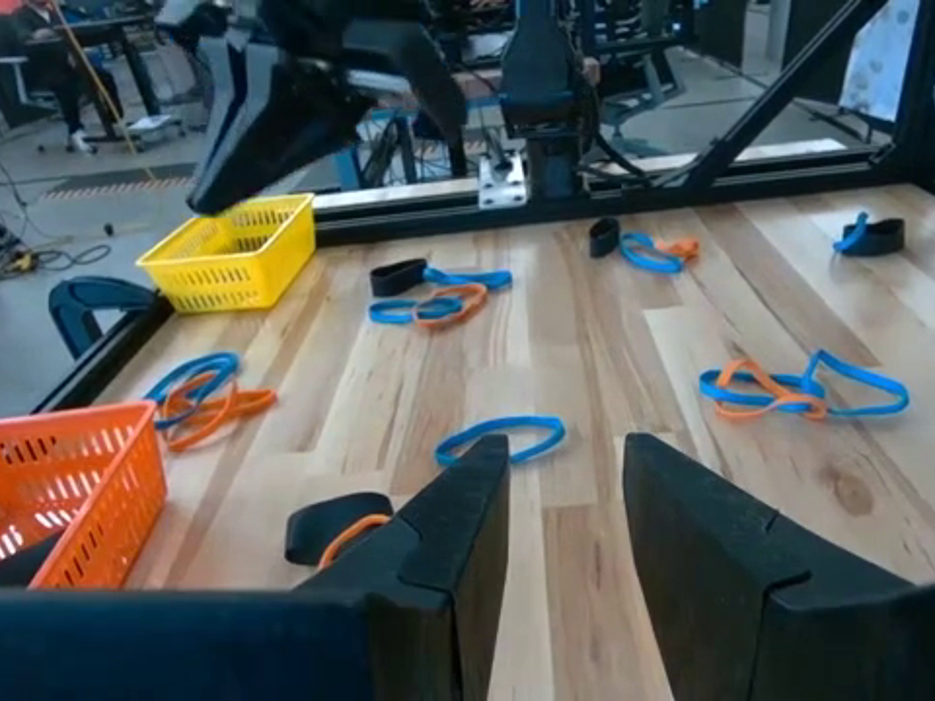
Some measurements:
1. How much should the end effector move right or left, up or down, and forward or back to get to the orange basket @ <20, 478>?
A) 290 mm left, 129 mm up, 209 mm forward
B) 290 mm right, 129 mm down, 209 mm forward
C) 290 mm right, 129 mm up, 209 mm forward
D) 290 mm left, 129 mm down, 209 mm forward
D
